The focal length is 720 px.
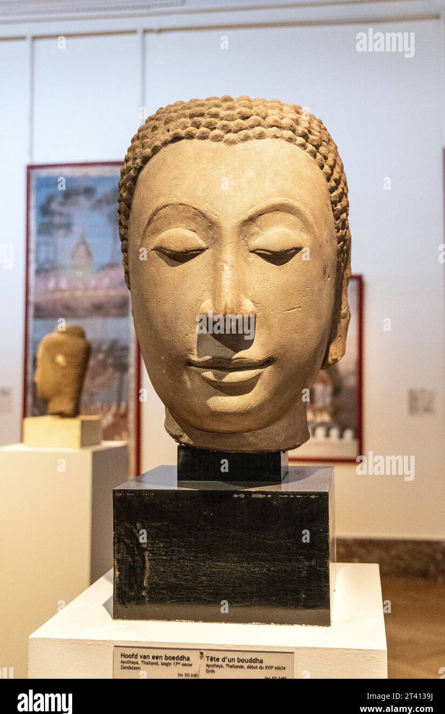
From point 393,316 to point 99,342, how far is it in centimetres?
257

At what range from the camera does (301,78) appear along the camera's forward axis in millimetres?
5879

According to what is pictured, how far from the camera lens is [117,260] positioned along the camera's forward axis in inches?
252

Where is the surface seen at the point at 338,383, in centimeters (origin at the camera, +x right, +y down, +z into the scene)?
(99, 23, 606)

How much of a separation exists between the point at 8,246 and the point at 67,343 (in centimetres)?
194

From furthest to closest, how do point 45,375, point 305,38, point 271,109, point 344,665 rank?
point 305,38, point 45,375, point 271,109, point 344,665

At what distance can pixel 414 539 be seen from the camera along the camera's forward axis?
5856mm

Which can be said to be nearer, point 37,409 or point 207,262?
point 207,262

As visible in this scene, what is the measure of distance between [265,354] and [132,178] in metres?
0.81

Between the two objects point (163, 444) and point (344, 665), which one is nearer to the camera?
point (344, 665)

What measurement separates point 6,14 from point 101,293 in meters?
2.50

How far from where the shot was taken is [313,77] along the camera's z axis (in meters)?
5.89

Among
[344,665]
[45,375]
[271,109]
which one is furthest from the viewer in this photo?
[45,375]

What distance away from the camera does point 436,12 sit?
5.80 m

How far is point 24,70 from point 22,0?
578 millimetres

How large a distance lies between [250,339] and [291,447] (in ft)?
1.52

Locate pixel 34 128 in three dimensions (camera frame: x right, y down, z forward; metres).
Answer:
(-1.67, -2.02, 6.33)

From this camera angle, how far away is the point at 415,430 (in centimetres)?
594

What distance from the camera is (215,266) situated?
2.23 meters

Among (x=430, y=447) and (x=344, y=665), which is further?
(x=430, y=447)

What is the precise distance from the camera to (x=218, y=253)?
2230 mm

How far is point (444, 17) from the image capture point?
5.78m
